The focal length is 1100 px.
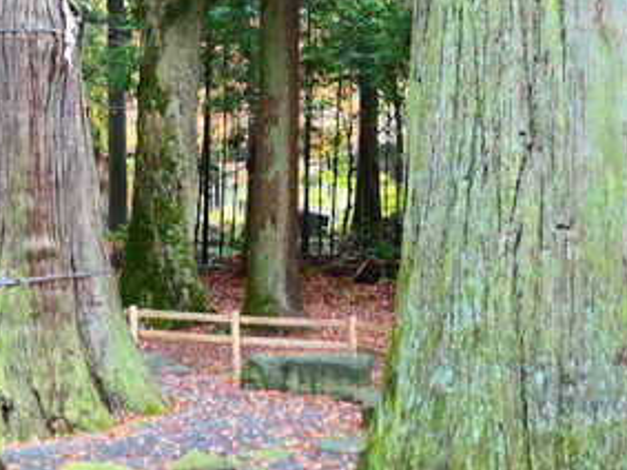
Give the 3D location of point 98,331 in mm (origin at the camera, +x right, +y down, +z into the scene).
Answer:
(-1446, 648, 7364)

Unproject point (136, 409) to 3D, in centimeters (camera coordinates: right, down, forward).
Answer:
(-120, 116, 744)

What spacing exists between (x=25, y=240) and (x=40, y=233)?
0.45 ft

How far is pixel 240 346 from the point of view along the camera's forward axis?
423 inches

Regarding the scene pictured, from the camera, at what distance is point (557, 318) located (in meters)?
3.15

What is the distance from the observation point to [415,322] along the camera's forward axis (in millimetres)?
3492

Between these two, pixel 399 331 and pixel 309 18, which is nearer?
pixel 399 331

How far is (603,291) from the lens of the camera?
3109mm

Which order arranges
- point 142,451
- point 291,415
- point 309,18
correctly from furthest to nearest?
1. point 309,18
2. point 291,415
3. point 142,451

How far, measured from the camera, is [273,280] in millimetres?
13860

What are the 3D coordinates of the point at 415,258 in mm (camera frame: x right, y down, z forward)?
(320, 69, 3568)

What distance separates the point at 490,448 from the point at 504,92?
101cm

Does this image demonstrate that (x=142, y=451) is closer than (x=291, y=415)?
Yes

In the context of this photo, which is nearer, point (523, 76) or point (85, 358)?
point (523, 76)

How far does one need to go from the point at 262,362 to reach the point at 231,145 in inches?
443

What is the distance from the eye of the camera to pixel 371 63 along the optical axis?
16814 millimetres

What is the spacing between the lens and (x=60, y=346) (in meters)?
7.03

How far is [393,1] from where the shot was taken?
1673 cm

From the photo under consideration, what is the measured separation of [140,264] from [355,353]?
3826mm

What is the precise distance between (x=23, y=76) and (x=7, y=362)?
1851 millimetres

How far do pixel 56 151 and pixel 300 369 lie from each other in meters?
3.50

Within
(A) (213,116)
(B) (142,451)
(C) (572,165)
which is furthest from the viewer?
(A) (213,116)

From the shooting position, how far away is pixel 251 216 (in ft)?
46.6
